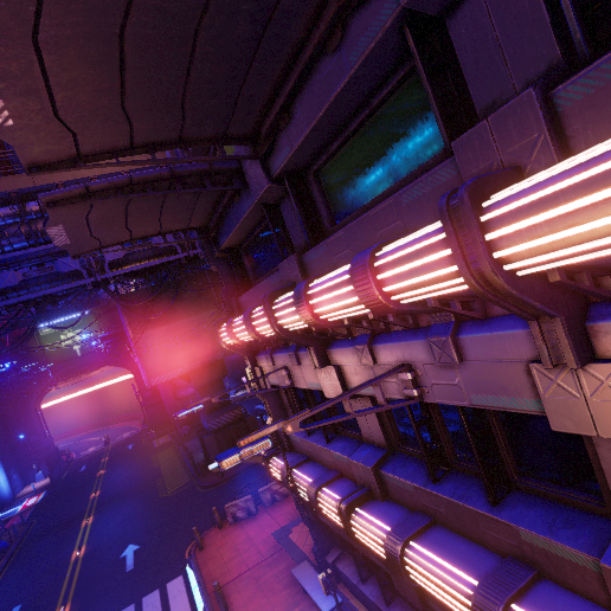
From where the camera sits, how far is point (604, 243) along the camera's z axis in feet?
8.93

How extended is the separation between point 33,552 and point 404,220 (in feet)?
104

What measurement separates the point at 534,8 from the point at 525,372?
350 centimetres

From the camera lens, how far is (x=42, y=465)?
43995mm

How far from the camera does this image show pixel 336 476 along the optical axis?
9438 mm

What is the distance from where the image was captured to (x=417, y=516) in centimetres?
687

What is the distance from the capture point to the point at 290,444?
12332 mm

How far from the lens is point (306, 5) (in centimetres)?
483

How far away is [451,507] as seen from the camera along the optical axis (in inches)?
244

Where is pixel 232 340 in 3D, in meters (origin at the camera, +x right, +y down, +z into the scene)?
(-2.18, 1.05, 11.02)

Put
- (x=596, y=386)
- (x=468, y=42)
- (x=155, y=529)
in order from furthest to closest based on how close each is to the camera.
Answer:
(x=155, y=529)
(x=468, y=42)
(x=596, y=386)

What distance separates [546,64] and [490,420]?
4378 mm

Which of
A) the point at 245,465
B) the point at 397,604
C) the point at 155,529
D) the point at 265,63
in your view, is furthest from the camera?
the point at 245,465

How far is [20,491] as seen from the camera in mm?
40609

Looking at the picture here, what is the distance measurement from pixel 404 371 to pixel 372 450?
10.7 ft

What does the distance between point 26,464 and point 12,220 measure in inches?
1608

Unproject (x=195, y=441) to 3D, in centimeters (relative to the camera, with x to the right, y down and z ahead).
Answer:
(-1110, 1368, 3676)

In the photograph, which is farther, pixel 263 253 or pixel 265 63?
pixel 263 253

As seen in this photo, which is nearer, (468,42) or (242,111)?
(468,42)

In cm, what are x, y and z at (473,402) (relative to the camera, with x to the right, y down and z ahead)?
(219, 129, 515)

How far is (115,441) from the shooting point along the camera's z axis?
174 ft

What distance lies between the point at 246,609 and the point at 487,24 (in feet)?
52.7

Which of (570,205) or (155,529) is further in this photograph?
(155,529)
